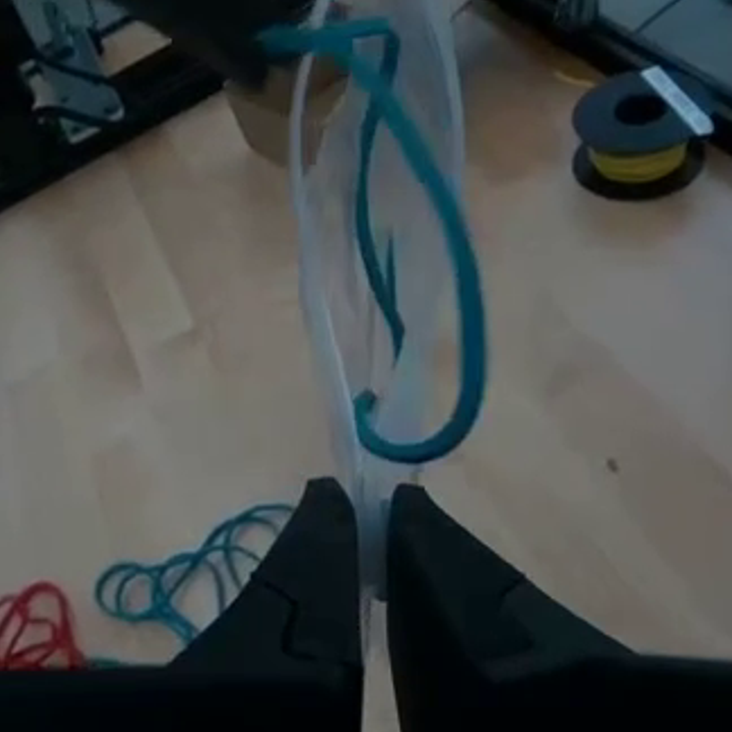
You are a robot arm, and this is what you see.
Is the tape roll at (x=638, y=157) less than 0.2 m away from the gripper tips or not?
no
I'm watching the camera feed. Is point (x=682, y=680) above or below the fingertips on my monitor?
below
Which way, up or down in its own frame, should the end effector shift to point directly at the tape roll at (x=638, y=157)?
up
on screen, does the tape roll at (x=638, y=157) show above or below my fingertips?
above
